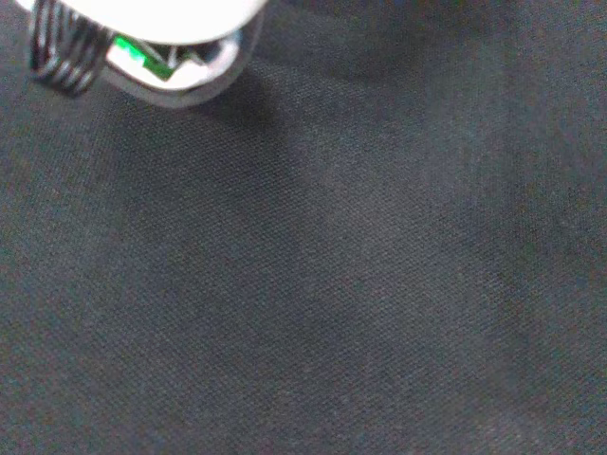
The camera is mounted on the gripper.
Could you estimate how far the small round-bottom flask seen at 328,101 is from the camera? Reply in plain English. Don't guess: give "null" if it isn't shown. null
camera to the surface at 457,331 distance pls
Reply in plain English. Measured from the camera, the surface at 457,331 is 11.7 centimetres away.
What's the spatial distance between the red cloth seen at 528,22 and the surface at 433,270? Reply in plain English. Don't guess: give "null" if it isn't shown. null
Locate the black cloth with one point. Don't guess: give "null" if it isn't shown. 333,283
